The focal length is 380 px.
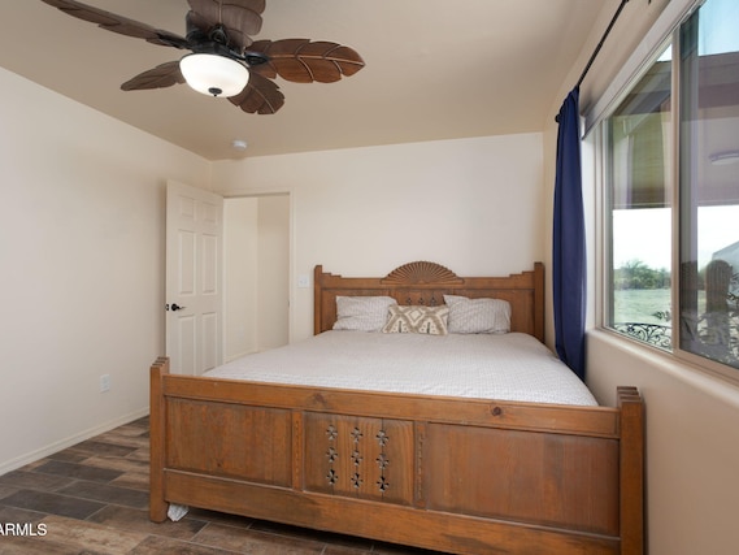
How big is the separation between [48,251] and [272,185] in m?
1.93

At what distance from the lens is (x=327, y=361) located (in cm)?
196

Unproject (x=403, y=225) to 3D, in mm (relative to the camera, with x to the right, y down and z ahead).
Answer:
(315, -483, 3528)

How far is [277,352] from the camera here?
7.21 ft

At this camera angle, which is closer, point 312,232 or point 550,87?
point 550,87

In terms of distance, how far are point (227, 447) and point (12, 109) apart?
2442 millimetres

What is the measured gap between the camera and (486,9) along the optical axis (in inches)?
69.5

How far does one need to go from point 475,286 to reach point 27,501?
3.21 meters

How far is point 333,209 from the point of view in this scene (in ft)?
12.2

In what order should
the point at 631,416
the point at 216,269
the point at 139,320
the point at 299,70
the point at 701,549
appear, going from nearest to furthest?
1. the point at 701,549
2. the point at 631,416
3. the point at 299,70
4. the point at 139,320
5. the point at 216,269

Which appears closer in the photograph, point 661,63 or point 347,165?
point 661,63

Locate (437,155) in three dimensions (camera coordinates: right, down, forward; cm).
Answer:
(62, -111, 345)

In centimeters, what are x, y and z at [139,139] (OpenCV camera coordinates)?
(-194, -116, 319)

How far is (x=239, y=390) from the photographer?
1.70m

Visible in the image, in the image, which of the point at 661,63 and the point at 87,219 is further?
the point at 87,219

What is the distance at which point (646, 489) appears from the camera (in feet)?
4.31

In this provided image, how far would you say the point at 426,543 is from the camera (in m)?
1.47

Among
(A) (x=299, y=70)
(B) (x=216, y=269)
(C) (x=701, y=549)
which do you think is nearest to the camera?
(C) (x=701, y=549)

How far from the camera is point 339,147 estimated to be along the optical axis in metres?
3.64

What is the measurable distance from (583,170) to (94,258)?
336cm

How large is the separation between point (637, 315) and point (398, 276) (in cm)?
203

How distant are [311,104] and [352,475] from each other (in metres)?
2.37

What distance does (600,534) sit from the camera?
133 cm
